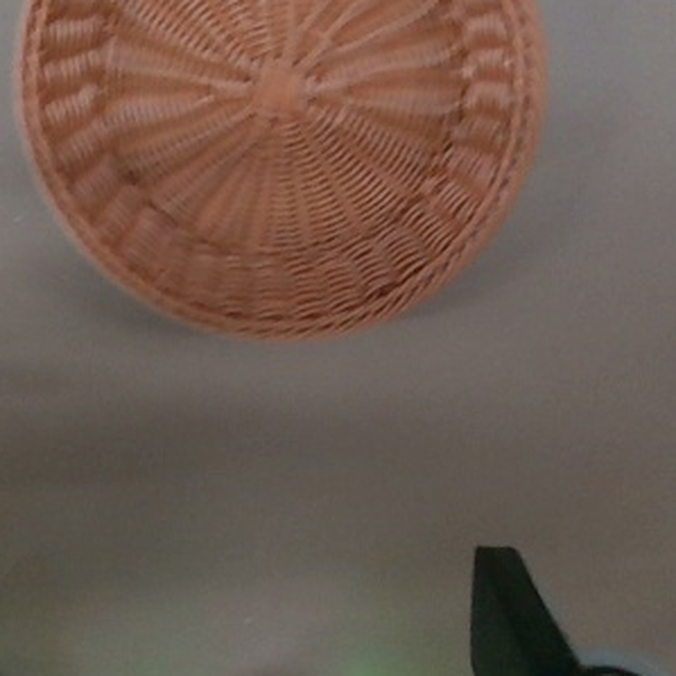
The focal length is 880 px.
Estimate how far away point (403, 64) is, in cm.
51.9
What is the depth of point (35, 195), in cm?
56.6
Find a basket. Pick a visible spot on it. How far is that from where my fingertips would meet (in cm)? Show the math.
Where the fingertips would meet: pixel (221, 559), depth ≈ 16.3 cm
Basket: pixel (283, 62), depth ≈ 52.1 cm
Forward = object depth - fingertip depth = 52.1 - 16.3 = 35.8 cm
Right of the fingertips ≈ 1.0 cm
Down from the fingertips ≈ -18.1 cm
Distance = √(forward² + right² + down²) = √(35.8² + 1.0² + (-18.1)²) = 40.1 cm
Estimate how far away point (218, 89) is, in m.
0.53
